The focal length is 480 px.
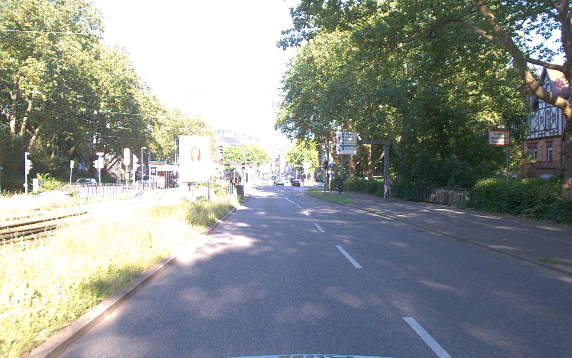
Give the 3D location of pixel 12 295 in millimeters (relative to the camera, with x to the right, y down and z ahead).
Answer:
(-3170, 1296, 5480)

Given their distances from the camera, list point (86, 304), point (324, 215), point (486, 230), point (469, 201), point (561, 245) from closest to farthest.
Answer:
point (86, 304)
point (561, 245)
point (486, 230)
point (324, 215)
point (469, 201)

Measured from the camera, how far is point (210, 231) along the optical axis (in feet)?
45.1

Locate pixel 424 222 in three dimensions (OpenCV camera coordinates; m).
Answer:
(4.93, 1.63, 17.76)

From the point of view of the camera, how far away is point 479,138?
33.0 meters

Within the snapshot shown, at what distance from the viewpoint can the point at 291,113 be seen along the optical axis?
197 feet

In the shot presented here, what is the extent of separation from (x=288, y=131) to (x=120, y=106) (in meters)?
22.7

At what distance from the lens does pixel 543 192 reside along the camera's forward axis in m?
17.5

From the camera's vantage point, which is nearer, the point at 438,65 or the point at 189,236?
the point at 189,236

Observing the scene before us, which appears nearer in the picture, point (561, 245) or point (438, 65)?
point (561, 245)

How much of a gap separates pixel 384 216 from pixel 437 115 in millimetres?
12505

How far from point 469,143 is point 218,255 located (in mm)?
25376

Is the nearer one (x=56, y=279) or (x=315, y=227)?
(x=56, y=279)

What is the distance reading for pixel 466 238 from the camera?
13082 mm

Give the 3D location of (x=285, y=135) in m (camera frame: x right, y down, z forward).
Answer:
(-0.69, -5.07, 63.61)

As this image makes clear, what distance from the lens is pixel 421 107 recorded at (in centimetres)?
3123

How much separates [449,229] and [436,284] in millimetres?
8651

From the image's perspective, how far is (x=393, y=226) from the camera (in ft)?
55.1

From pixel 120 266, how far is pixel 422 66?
18842mm

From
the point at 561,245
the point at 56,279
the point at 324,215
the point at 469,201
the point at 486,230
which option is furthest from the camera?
the point at 469,201

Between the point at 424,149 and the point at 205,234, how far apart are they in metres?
20.5

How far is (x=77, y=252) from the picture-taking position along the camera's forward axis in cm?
820

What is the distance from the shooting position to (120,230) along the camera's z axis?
9588mm
